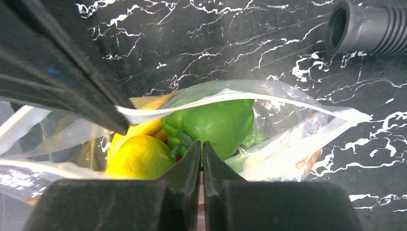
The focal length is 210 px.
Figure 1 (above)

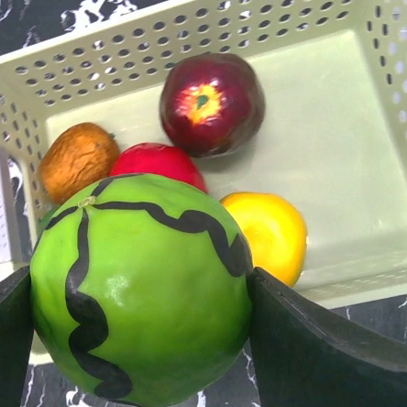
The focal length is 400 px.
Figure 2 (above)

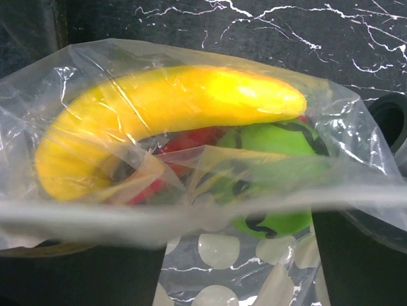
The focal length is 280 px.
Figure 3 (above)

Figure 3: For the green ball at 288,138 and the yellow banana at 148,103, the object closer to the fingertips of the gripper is the green ball.
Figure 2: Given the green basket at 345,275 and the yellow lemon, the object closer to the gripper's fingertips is the yellow lemon.
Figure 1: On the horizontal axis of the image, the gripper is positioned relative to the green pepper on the left.
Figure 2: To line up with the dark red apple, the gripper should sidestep right.
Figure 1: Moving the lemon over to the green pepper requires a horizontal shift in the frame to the right.
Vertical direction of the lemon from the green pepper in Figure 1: down
